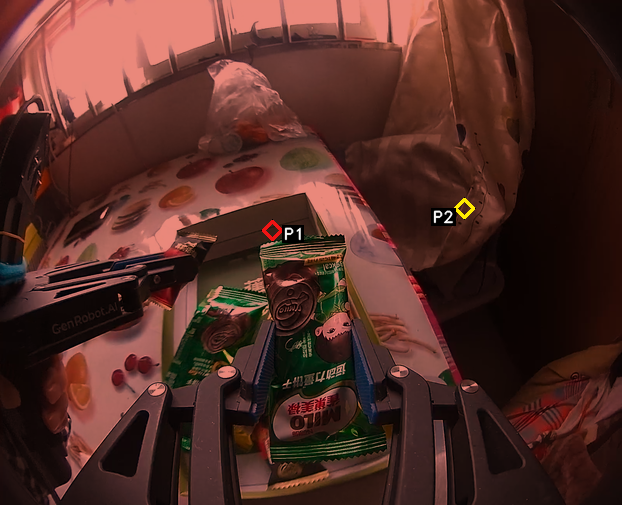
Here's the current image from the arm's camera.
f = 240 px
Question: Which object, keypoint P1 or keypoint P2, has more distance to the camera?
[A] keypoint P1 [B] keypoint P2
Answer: B

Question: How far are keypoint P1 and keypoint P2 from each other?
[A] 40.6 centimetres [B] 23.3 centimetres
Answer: A

